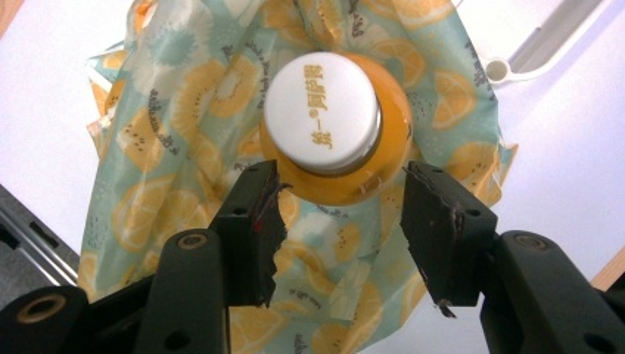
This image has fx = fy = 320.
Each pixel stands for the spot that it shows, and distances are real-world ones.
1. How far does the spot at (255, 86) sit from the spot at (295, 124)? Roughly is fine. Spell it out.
One hundred fifty-five millimetres
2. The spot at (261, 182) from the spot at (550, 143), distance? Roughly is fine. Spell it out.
Two hundred thirty millimetres
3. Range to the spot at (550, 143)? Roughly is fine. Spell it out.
Two hundred twenty-seven millimetres
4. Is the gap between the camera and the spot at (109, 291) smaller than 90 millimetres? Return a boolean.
False
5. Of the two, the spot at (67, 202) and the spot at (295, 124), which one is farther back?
The spot at (67, 202)
